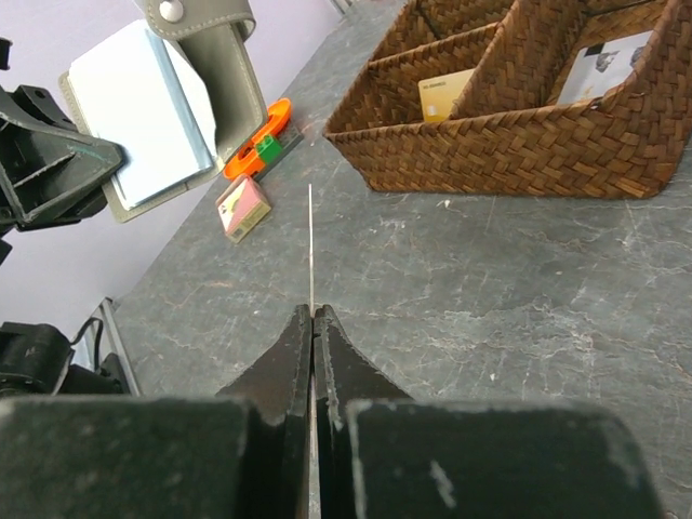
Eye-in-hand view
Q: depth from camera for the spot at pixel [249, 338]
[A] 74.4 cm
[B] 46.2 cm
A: [B] 46.2 cm
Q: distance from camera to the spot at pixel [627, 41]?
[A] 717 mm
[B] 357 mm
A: [B] 357 mm
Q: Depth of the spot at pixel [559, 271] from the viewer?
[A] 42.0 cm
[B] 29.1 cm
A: [B] 29.1 cm
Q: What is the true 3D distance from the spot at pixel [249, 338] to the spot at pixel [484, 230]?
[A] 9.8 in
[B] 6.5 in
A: [A] 9.8 in
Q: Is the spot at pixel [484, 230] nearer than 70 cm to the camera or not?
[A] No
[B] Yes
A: [B] Yes
